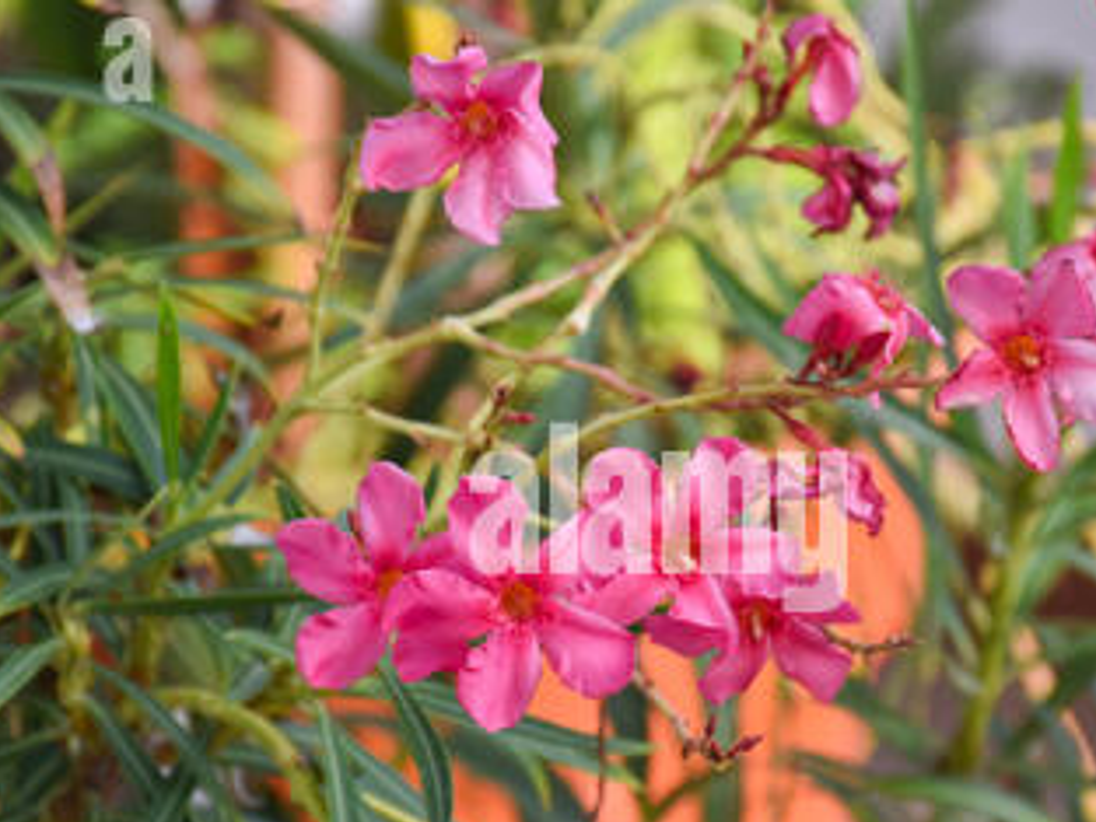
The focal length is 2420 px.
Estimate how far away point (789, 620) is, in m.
0.51
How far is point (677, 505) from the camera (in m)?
0.48
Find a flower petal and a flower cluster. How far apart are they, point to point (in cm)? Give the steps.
Flower petal: at (435, 620), depth ~ 47.9 cm
Flower cluster: at (579, 578), depth ~ 47.9 cm
Difference across the image ~ 3.0 cm
Depth difference = 47.9 - 47.9 = 0.0 cm
Total distance = sqrt(difference across the image**2 + depth difference**2) = sqrt(3.0**2 + 0.0**2) = 3.0 cm
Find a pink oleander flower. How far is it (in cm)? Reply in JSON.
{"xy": [505, 613], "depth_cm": 48.2}
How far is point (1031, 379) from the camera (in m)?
0.50
